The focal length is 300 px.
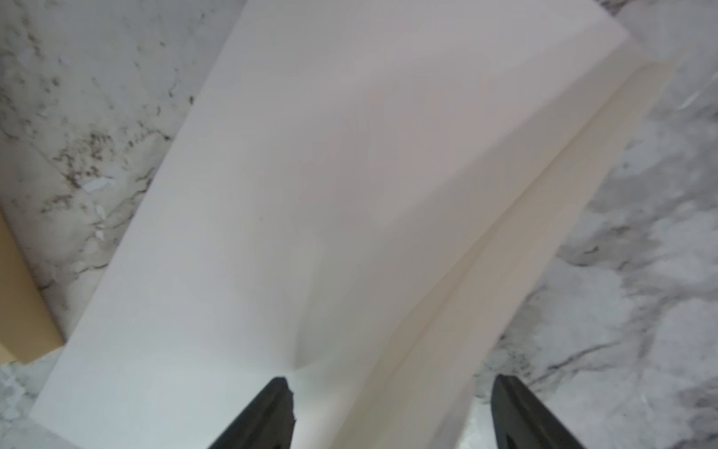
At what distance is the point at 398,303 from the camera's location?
10.3 cm

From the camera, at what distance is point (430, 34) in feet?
0.29

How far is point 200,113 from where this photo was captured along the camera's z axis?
101 millimetres

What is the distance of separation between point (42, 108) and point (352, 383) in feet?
0.44

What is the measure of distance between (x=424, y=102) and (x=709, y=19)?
0.286 feet

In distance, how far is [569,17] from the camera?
0.08 metres

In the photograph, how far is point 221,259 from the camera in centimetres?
10.8

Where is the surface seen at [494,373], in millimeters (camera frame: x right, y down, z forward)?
(49, 50, 103)

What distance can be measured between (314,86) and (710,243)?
139 mm

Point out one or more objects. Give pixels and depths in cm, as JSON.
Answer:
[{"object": "white envelope", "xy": [349, 169], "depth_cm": 9.8}]

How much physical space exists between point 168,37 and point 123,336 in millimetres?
97

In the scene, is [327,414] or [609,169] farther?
[327,414]

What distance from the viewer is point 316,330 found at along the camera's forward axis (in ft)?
0.35

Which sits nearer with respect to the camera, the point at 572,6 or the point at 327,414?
the point at 572,6

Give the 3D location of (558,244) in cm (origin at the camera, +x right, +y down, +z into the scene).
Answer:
(6.6, 0.6, 9.3)

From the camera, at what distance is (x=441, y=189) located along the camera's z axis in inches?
3.77

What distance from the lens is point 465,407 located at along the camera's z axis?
10.7 centimetres
